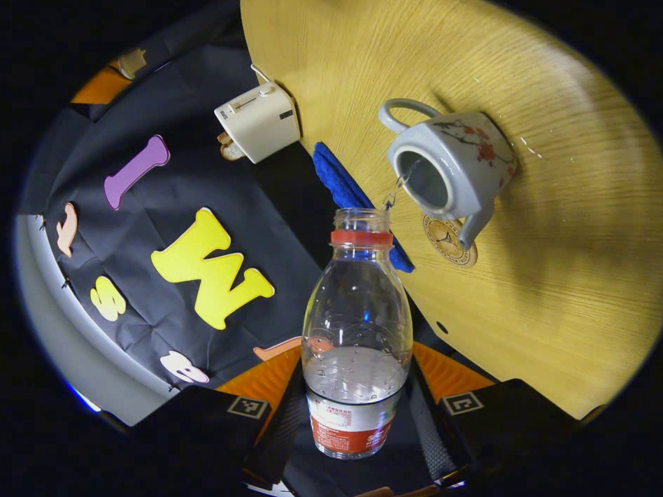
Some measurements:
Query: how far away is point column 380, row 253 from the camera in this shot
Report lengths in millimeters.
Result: Roughly 95 millimeters.
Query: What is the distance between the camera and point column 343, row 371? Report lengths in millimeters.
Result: The depth is 83 millimeters.
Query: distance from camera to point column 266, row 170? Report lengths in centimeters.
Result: Estimated at 58.8 centimeters.
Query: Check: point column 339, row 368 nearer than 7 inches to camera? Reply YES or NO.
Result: YES
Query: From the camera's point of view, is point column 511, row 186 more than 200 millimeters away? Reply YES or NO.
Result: NO
